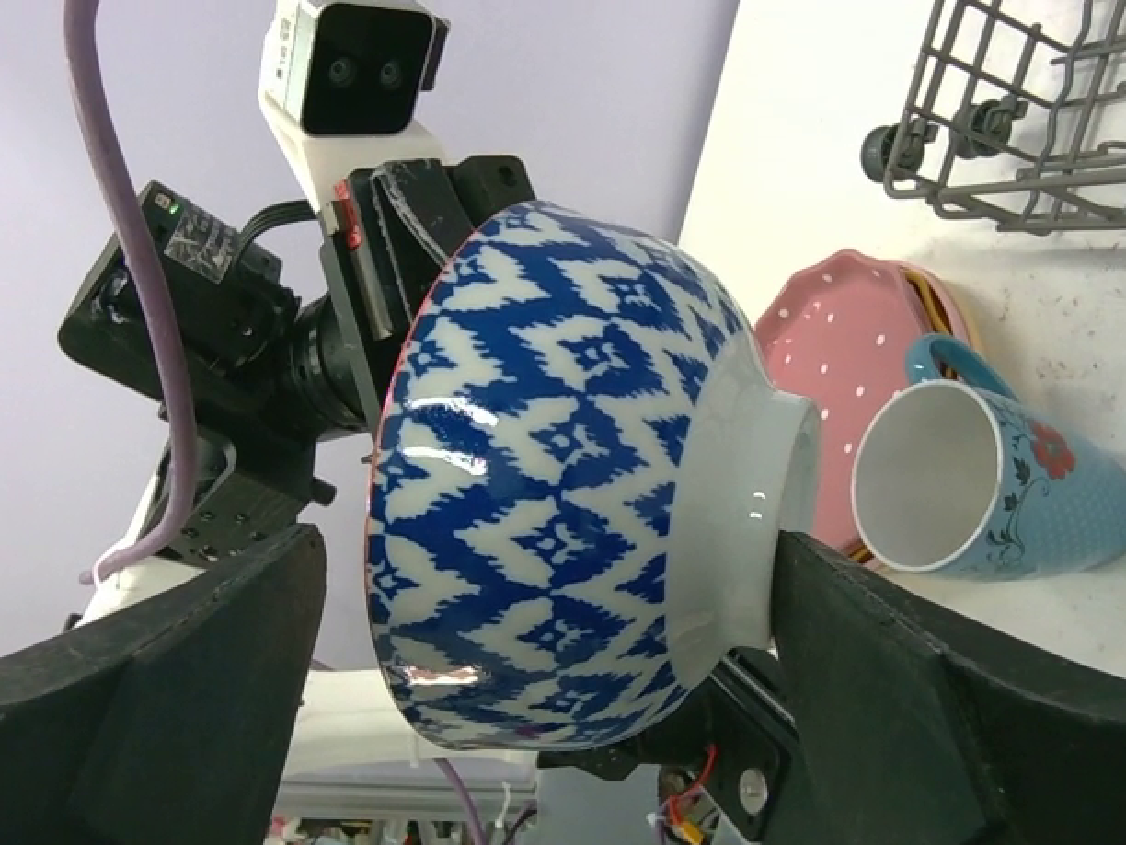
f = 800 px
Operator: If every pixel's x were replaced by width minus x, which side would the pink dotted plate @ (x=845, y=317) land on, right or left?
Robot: left
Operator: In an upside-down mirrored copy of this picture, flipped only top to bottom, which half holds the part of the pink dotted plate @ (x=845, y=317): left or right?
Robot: right
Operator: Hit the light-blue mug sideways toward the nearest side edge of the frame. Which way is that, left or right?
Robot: right
